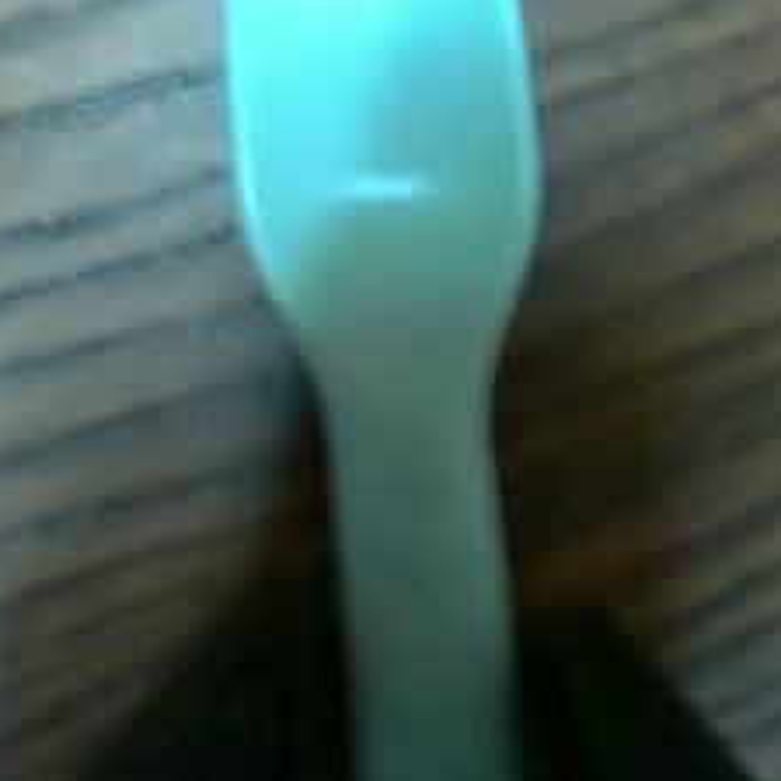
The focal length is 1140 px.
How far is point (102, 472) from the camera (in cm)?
9.8
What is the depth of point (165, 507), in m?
0.098
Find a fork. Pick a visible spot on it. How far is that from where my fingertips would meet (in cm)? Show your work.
Where the fingertips would meet: pixel (399, 669), depth ≈ 9.5 cm
Fork: pixel (378, 64), depth ≈ 9.7 cm
Forward = object depth − fingertip depth = 9.7 − 9.5 = 0.2 cm
Right of the fingertips ≈ -0.2 cm
Down from the fingertips ≈ -5.1 cm
Distance = √(forward² + right² + down²) = √(0.2² + (-0.2)² + (-5.1)²) = 5.1 cm
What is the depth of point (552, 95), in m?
0.099
